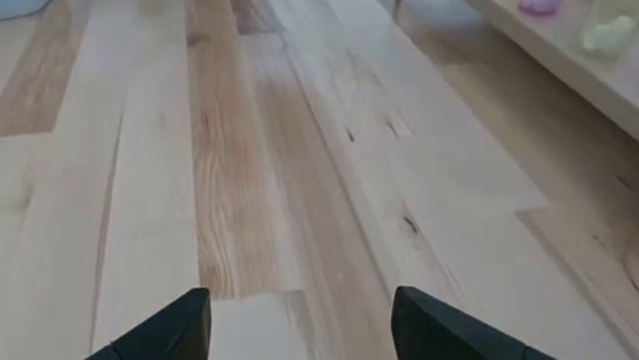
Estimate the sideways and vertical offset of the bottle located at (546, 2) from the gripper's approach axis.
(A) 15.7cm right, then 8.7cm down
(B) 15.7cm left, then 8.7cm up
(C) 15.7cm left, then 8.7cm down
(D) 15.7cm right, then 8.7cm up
(D)
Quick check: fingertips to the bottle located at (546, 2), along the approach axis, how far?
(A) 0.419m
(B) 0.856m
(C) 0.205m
(C)
